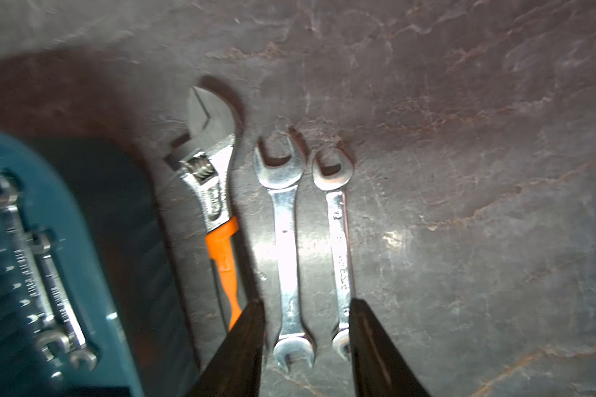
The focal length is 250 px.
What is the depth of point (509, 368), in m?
0.186
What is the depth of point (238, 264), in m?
0.176
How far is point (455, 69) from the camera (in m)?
0.148
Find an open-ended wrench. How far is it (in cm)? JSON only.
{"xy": [279, 178], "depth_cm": 16.7}
